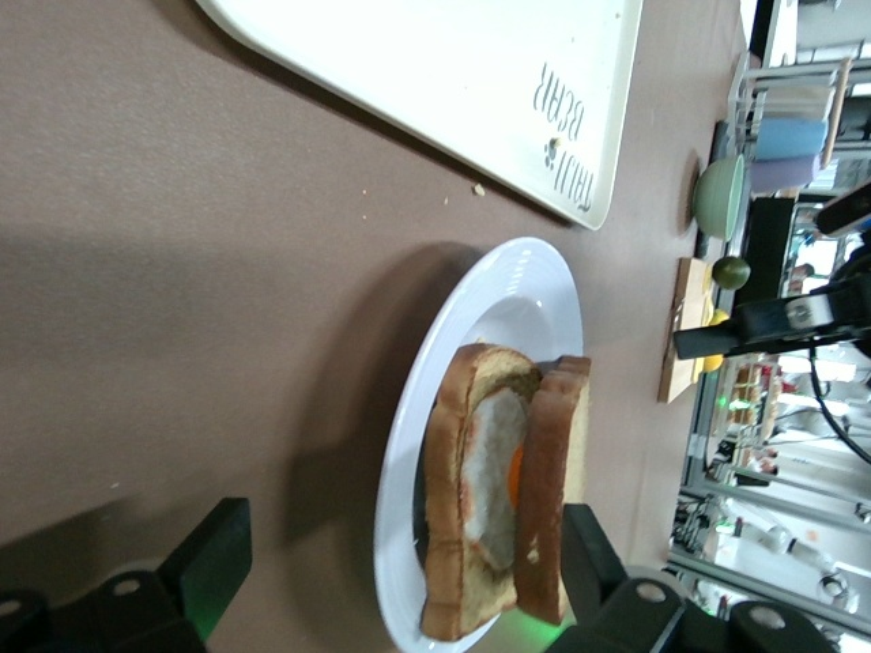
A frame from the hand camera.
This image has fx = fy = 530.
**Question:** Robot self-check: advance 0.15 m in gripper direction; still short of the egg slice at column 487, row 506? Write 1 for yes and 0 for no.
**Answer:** 0

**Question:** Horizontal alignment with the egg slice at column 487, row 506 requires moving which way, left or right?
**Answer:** right

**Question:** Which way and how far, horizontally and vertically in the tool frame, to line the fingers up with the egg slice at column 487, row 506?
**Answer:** 0.033 m right, 0.028 m down

